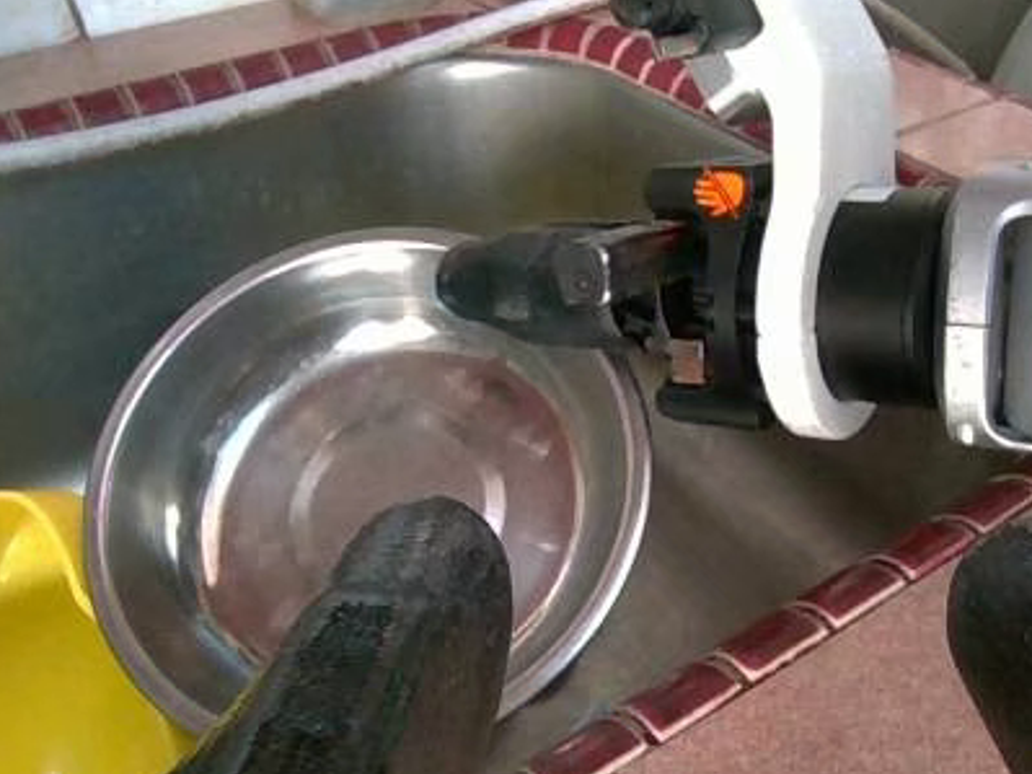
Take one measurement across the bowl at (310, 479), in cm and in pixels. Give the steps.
True size ≈ 14.6 cm
Opposite edges: (88, 493), (648, 460)
Size in the image = √((648 − 88)² + (493 − 460)²) = 561 px
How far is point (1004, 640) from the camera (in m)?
0.10
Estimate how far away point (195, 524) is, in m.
0.29
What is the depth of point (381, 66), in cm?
40.0
